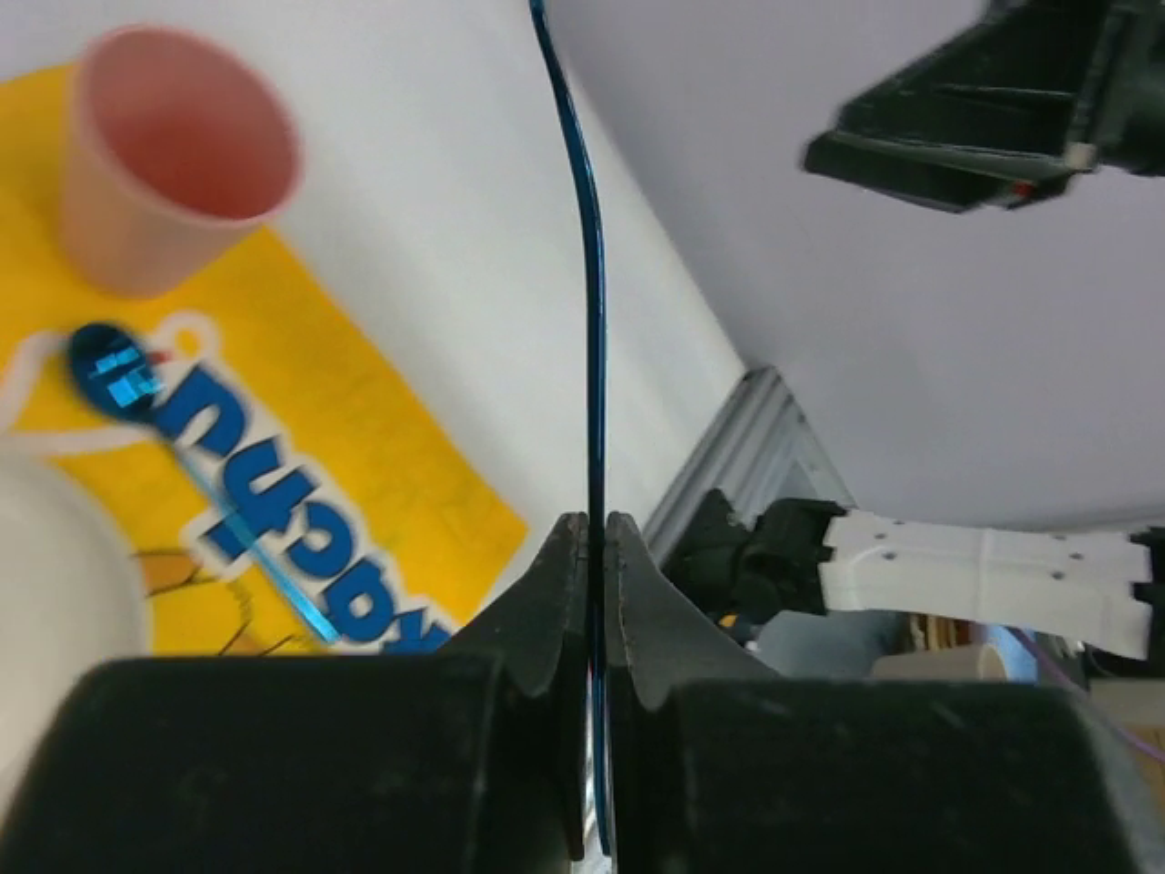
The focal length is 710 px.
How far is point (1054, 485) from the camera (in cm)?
76.4
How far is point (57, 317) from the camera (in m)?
0.349
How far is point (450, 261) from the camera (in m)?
0.536
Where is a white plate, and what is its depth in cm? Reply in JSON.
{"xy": [75, 614], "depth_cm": 32.3}
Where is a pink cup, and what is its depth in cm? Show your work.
Pixel: (184, 159)
Endpoints: (174, 284), (193, 35)
Size in pixels = sqrt((193 - 174)**2 + (284 - 35)**2) = 250 px
True size ~ 11.5 cm
Distance = focal length * true size / size in pixels = 710 * 11.5 / 250 = 32.7 cm
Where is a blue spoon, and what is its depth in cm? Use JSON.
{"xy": [111, 368], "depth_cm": 34.4}
